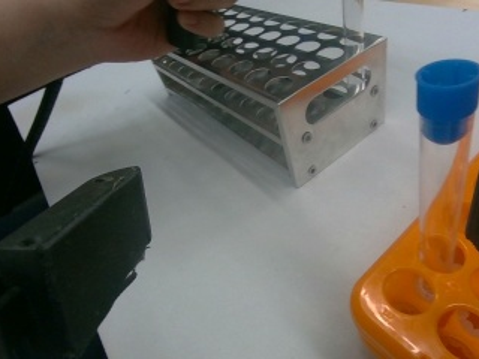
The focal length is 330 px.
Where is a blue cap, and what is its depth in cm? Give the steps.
Position in the image: (452, 108)
Edge pixels: (449, 60), (449, 142)
Apparent span = 142 - 60 = 82 px
True span ≈ 2.3 cm
Distance from the camera = focal length · true span / apparent span = 330 · 2.3 / 82 = 9.3 cm
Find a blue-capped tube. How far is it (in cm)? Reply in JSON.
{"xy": [443, 178], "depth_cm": 10.5}
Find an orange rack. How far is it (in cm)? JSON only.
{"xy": [430, 314], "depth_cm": 11.7}
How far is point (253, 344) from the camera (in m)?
0.169
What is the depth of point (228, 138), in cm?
30.5
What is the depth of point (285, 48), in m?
0.244
